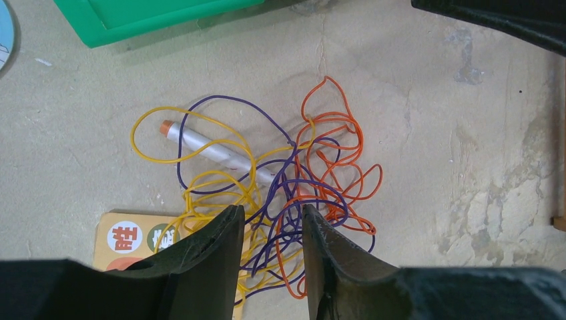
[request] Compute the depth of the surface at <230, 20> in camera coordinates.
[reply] 221 millimeters
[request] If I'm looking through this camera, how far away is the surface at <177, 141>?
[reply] 204 millimeters
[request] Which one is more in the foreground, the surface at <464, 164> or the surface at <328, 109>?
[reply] the surface at <328, 109>
